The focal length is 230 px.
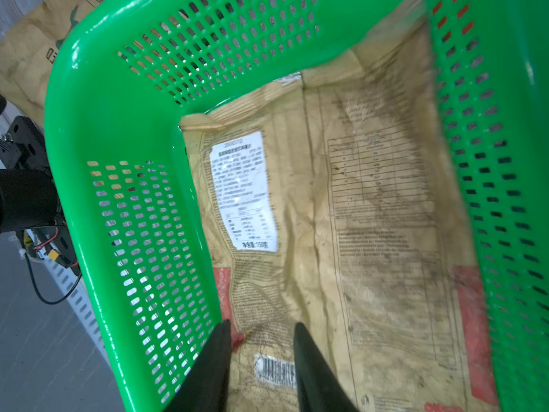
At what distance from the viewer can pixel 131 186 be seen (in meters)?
0.180

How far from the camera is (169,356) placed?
18.2cm

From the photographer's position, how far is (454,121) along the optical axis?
13.8 centimetres

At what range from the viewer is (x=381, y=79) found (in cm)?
15.7

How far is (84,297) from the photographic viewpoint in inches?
11.58

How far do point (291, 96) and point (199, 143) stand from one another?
8.4cm

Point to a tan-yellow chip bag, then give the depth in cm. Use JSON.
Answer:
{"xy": [356, 214], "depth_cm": 17.3}

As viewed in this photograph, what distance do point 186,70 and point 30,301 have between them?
40.6 centimetres

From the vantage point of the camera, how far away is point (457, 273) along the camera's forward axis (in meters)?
0.152

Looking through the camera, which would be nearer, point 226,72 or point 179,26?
point 179,26

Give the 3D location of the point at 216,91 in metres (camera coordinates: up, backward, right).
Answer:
(0.088, -0.187, -0.049)

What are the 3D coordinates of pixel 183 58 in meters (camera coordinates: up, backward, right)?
(0.097, -0.158, -0.065)

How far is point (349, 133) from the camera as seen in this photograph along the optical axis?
0.561 feet

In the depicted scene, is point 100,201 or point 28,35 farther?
point 28,35

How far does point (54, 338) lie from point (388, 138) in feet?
1.572

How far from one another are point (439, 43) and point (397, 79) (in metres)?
0.024

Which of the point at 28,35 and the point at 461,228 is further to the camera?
the point at 28,35

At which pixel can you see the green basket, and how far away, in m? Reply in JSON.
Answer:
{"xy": [145, 228], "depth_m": 0.184}

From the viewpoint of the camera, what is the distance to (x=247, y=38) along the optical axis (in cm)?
15.4
